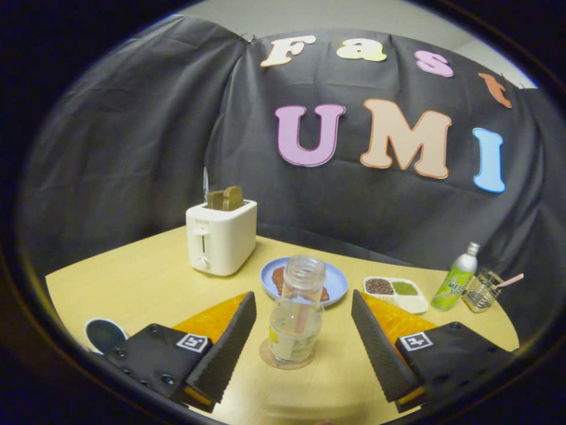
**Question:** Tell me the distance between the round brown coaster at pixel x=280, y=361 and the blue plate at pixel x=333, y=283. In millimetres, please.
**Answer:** 244 mm

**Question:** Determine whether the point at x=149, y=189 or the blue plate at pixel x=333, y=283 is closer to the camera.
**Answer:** the blue plate at pixel x=333, y=283

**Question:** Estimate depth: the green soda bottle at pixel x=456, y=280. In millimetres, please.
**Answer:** 244 mm

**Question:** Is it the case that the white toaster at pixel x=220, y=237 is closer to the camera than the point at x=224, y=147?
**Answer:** yes

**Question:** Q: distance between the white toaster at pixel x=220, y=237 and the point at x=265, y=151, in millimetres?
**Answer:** 553 mm

